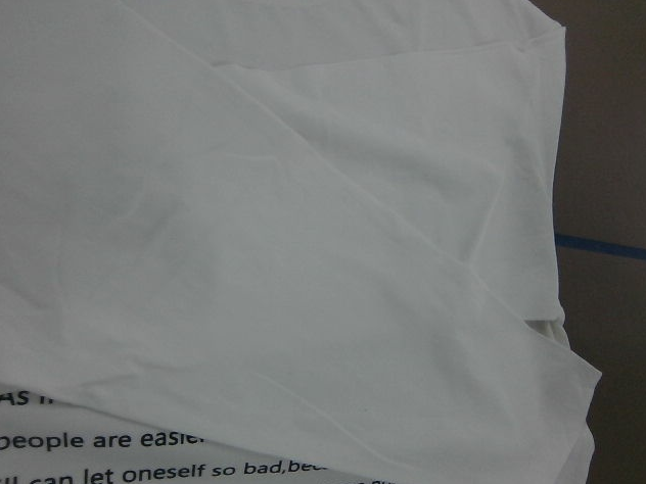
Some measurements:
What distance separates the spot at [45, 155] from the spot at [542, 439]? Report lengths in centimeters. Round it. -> 37 cm
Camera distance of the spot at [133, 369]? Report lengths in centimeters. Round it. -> 24 cm
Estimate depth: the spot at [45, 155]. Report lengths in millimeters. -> 239 mm
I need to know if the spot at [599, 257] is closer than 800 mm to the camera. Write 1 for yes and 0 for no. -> 1
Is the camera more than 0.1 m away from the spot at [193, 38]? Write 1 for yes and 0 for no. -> 1
